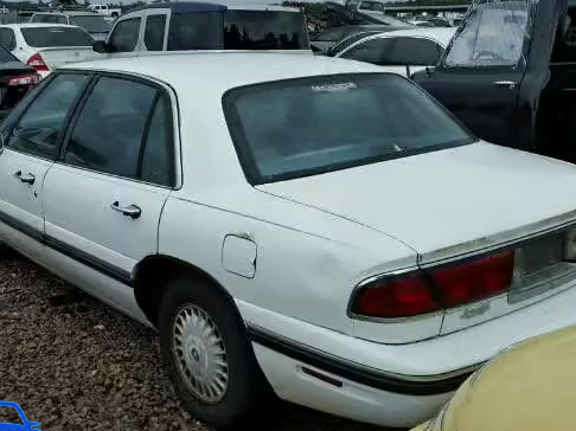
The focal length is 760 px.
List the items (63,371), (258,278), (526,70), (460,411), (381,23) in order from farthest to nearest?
(381,23)
(526,70)
(63,371)
(258,278)
(460,411)

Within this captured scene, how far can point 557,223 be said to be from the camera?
269 cm

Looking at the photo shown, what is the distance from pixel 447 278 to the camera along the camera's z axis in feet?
7.80

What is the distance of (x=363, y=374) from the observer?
2.34 metres

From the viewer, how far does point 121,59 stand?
4.02 meters

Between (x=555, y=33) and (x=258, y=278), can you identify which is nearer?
(x=258, y=278)

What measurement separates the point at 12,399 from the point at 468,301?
2076 mm

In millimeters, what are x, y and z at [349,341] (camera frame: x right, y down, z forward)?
(191, 396, 2371)

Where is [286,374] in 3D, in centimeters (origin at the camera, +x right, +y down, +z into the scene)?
(-1, 55, 259)

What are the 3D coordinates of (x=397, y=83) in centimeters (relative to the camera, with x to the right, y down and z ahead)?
(54, -65, 374)

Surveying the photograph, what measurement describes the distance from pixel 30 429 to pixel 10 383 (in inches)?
16.6

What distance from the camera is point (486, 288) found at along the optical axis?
2475 millimetres

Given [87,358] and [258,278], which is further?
[87,358]

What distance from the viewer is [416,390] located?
7.58ft

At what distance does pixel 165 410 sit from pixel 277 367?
861mm

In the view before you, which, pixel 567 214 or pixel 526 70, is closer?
pixel 567 214

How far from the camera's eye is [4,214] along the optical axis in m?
4.36

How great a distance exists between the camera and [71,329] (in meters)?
4.07

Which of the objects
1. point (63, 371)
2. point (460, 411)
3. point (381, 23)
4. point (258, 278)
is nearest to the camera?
point (460, 411)

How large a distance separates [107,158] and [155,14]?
23.2ft

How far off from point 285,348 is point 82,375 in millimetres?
1418

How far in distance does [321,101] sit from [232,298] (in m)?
1.09

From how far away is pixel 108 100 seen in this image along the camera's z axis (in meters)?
3.72
